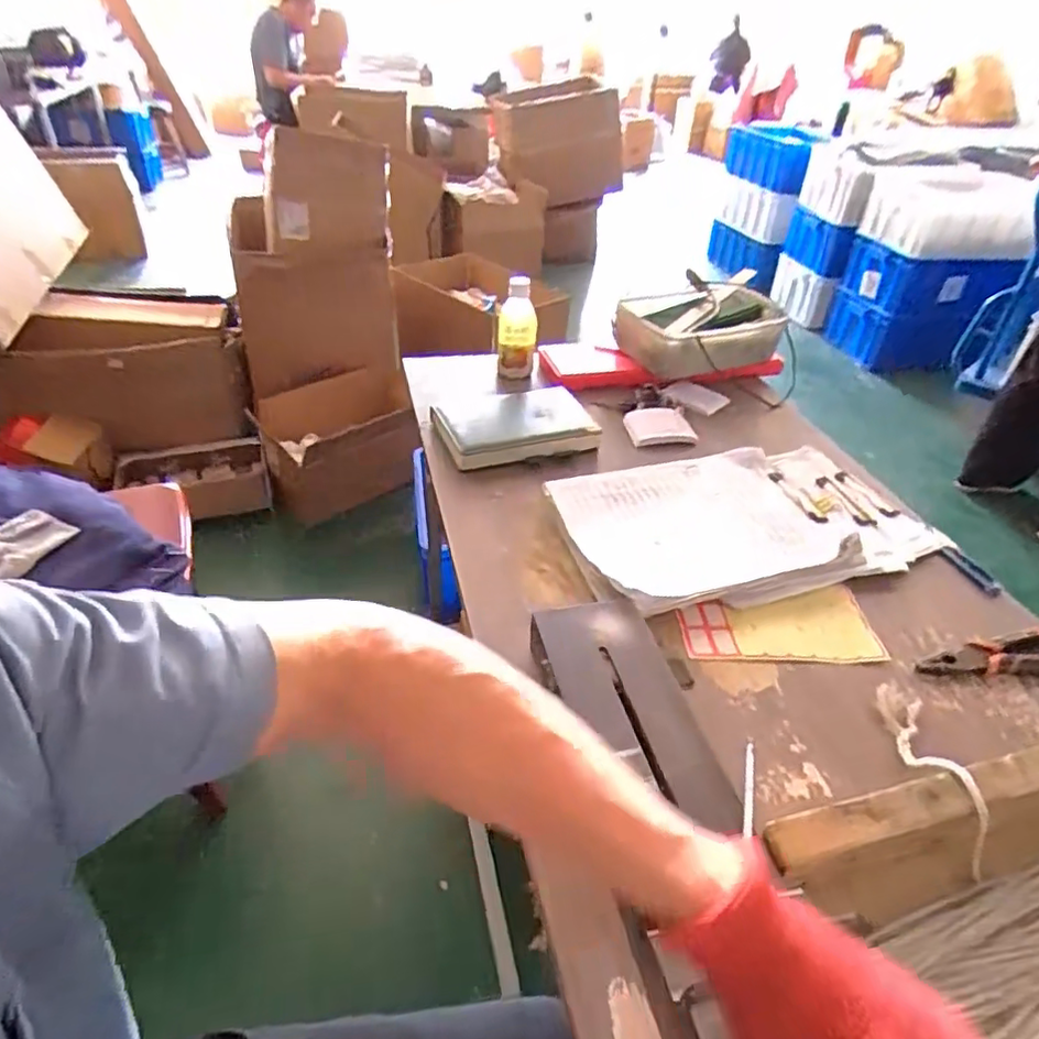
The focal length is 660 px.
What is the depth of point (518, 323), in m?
1.036
